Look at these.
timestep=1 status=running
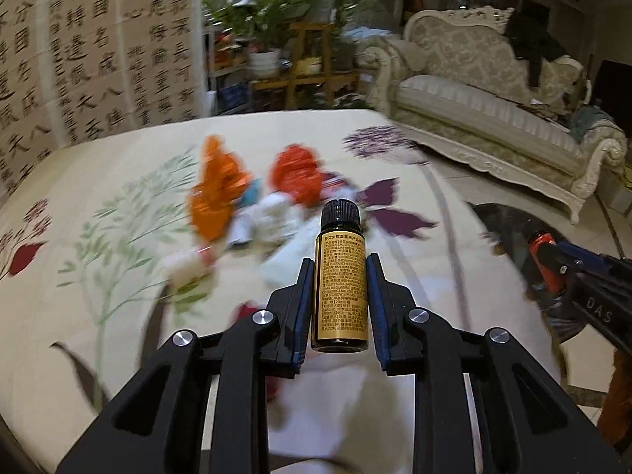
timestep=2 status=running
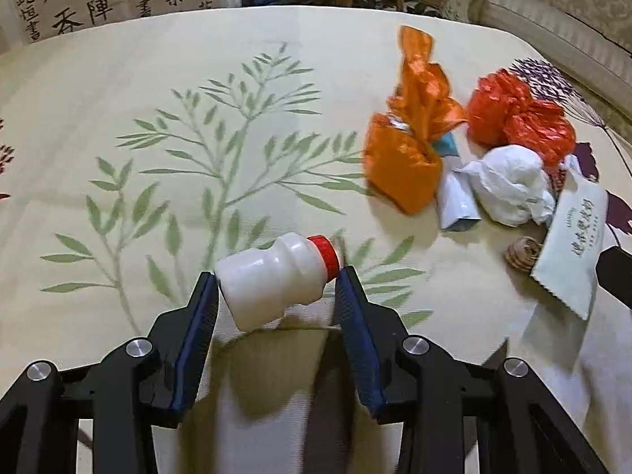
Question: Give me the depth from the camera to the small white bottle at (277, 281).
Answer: Approx. 10.7 cm

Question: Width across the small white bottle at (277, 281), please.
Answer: Approx. 2.1 cm

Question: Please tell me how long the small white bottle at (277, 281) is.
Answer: Approx. 4.0 cm

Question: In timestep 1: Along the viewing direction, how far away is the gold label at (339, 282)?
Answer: Approx. 10.3 cm

